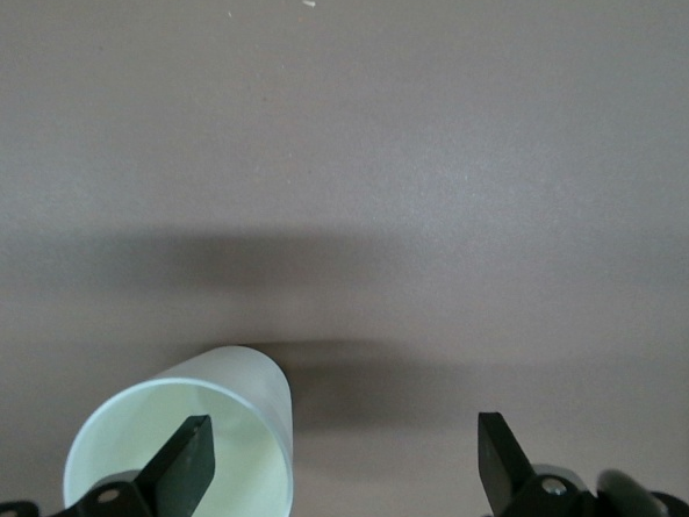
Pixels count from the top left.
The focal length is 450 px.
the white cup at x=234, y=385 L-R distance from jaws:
0.039 m to the left
